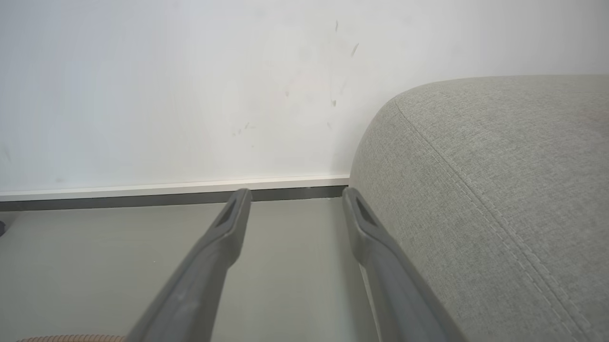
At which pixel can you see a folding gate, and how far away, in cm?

folding gate not found

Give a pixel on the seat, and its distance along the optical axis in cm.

499,190, 14.8 centimeters

